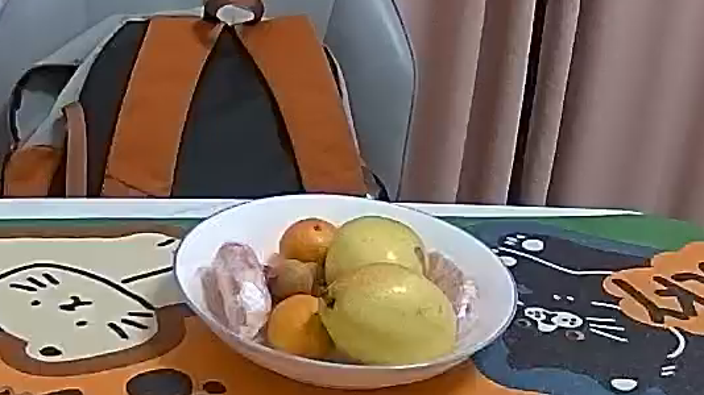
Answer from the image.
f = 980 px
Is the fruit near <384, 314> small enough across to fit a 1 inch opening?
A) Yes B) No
B
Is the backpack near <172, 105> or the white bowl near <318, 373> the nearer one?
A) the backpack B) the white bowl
B
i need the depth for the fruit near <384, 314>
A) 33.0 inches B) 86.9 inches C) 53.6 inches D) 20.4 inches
D
